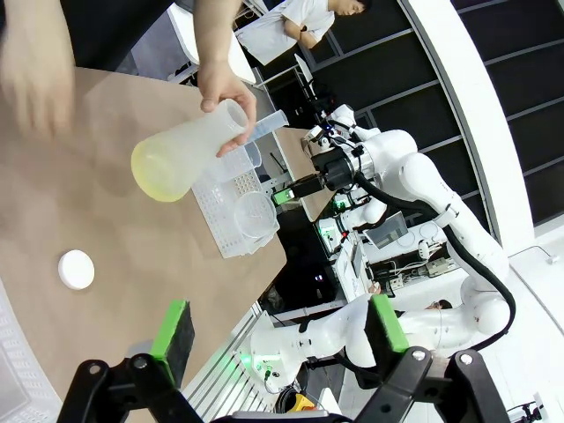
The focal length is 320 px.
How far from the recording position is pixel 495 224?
4.024 metres

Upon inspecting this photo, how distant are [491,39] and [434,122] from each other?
1.533m

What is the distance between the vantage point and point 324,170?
0.684 meters

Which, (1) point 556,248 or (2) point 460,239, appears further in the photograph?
(1) point 556,248

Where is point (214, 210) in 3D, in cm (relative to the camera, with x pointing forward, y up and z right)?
(67.8, 1.5, -14.3)

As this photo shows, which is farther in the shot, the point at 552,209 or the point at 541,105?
the point at 552,209

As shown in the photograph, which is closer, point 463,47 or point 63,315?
point 63,315

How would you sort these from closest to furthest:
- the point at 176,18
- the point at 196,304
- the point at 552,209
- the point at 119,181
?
the point at 119,181 < the point at 196,304 < the point at 176,18 < the point at 552,209

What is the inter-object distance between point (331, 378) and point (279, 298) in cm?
144.9

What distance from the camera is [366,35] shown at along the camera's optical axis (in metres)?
3.995

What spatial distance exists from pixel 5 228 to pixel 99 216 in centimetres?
16.1

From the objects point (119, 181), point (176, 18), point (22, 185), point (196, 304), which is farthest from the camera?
point (176, 18)

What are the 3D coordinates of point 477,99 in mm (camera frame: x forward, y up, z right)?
(3558, 1600, 2663)

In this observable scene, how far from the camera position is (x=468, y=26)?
3248 millimetres

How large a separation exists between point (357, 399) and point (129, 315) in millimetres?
3302

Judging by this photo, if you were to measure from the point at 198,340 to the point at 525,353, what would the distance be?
10.290 ft

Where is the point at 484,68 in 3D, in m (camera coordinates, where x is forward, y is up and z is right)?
(3.376, 2.016, 2.756)

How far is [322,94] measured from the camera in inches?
170.48

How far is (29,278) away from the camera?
0.970 feet

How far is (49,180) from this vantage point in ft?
1.194

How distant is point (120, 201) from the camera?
483 millimetres

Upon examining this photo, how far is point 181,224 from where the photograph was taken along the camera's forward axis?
0.613 m

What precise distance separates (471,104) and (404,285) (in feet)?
9.471
